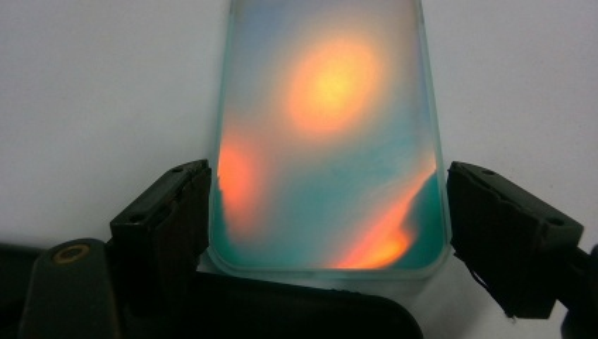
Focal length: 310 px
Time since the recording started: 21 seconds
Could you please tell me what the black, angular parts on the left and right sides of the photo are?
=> The gripper's fingers
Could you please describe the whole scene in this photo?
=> Two black gripper fingers are on either side of a flat, translucent teal object with rounded lower corners. Glowing orange and yellow patches show on the object, and the surface behind it is plain and pale grey. A dark, rounded shape runs along the bottom left of the view.
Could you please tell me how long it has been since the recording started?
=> 21 seconds
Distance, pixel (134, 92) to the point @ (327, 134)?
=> 77 mm
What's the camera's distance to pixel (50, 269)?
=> 50 mm
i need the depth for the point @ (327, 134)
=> 101 mm
